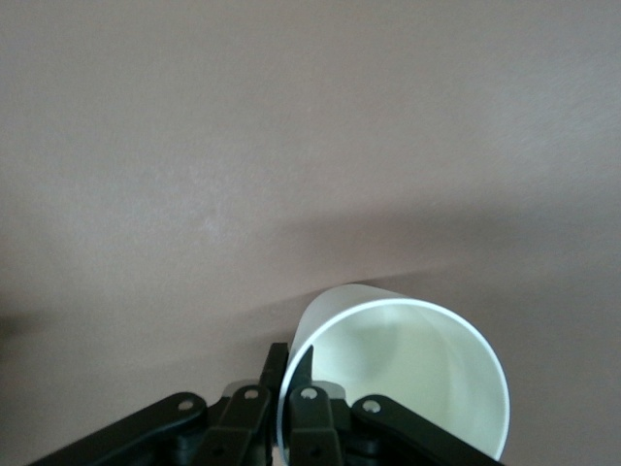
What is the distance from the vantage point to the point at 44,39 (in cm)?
20.2

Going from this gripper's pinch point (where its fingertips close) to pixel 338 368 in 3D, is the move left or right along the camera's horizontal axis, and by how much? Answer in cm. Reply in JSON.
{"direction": "right", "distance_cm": 2.4}

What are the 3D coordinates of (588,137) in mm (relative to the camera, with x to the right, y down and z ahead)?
(144, -52, 196)

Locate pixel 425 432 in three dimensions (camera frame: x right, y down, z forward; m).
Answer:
(0.029, 0.051, 0.098)

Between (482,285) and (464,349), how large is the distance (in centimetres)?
5.2

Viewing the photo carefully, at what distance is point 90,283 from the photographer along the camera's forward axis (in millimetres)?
207

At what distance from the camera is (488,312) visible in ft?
0.660

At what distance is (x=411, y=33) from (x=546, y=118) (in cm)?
8.4

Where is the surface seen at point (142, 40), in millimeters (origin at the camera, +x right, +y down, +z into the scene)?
(-92, -106, 200)

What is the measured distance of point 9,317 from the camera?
0.688 feet

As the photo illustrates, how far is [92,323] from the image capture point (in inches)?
8.20

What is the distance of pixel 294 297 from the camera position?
0.204 metres

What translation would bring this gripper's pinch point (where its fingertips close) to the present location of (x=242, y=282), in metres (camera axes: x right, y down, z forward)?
(-0.028, -0.038, 0.040)

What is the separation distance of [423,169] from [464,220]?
0.035 m

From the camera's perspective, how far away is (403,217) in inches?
7.89

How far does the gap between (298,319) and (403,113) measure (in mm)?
124

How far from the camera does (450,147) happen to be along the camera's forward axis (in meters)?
0.198

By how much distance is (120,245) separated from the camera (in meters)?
0.206

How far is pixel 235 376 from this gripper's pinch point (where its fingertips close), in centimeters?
5.6

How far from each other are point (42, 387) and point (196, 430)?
0.161 metres

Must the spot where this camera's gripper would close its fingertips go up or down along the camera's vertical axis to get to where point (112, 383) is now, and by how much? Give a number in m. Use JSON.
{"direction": "down", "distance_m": 0.020}
